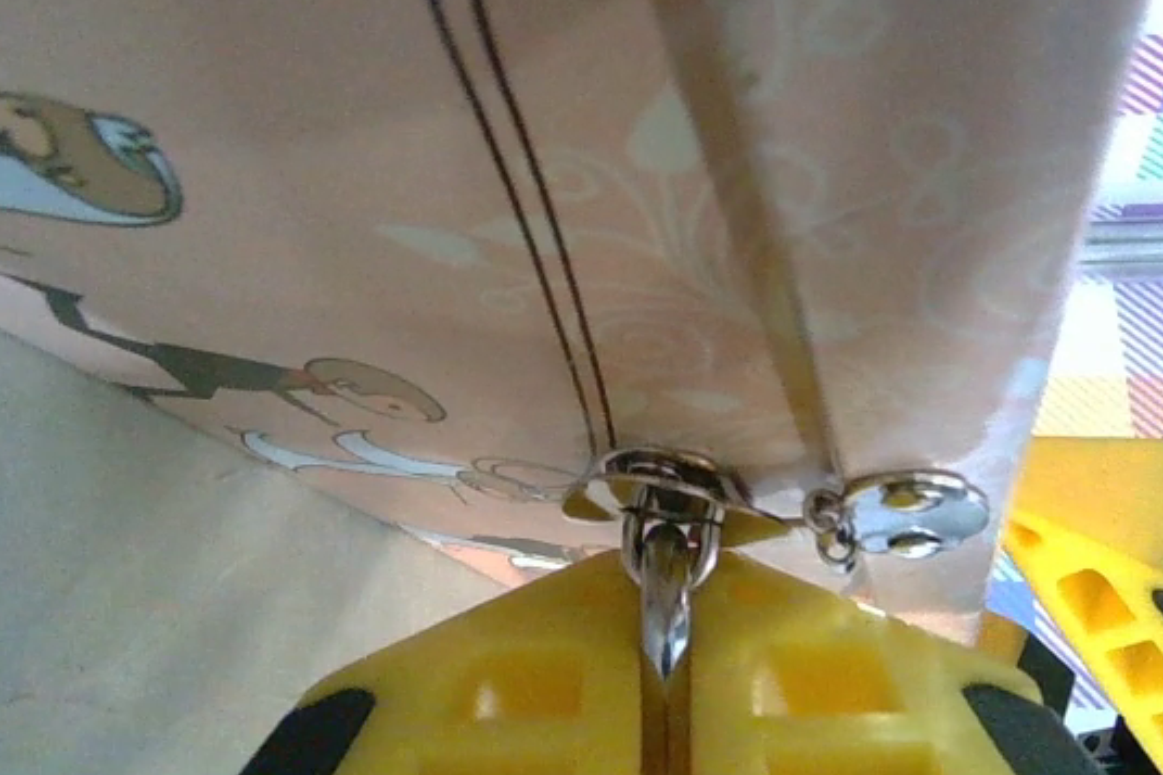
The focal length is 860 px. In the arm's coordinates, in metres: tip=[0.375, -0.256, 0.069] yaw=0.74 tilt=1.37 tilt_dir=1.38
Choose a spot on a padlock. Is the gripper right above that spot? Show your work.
Padlock: at (667, 580)
Spot straight below the gripper: (272, 579)
Offset right in the picture ~ -0.019 m (measured in the arm's xy plane; from this camera angle, the point appears right of the landing spot)
Offset up in the picture ~ 0.005 m
Picture right, in the arm's axes = (cos(yaw), sin(yaw)) = (cos(0.74), sin(0.74)) = (0.738, 0.674)
Picture up, in the arm's axes = (-sin(yaw), cos(yaw)) = (-0.674, 0.738)
Move = offset right * picture right + offset up * picture up = -0.019 * (0.738, 0.674) + 0.005 * (-0.674, 0.738) = (-0.017, -0.009) m
New position = tip + move = (0.375, -0.256) + (-0.017, -0.009) = (0.358, -0.265) m
Length of the move = sqrt((-0.017)**2 + (-0.009)**2) = 0.019 m
Lined up (within 0.02 m)? 0.019 < 0.02, so yes
